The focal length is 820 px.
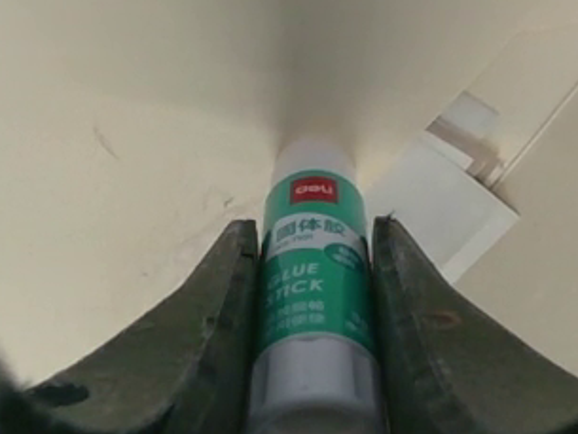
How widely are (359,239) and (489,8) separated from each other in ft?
0.17

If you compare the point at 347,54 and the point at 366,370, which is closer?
the point at 366,370

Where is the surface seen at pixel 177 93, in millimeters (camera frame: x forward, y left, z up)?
(173, 24, 27)

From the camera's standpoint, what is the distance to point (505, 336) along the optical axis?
0.09 meters

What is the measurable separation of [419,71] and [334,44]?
0.059 feet

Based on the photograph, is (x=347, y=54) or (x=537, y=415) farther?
(x=347, y=54)

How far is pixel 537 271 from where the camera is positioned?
0.18m

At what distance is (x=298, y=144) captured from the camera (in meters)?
0.17

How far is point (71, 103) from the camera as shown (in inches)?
7.02

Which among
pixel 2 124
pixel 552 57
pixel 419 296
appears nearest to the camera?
pixel 419 296

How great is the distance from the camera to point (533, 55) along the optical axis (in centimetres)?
15.7

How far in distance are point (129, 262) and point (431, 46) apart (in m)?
0.09

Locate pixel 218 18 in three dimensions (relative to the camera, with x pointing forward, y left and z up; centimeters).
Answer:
(16.3, 1.4, 4.1)

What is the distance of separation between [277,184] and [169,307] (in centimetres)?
6.2

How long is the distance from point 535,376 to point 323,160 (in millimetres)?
89

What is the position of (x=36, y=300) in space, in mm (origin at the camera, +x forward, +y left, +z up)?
(210, 63, -20)

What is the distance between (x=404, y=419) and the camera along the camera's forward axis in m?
0.09

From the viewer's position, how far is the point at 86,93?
17.7cm

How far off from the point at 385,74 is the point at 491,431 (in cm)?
11.6

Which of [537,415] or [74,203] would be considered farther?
[74,203]

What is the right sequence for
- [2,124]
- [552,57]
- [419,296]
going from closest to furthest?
[419,296]
[552,57]
[2,124]

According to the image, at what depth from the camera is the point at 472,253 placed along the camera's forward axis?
183 mm

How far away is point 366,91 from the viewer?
0.17 metres
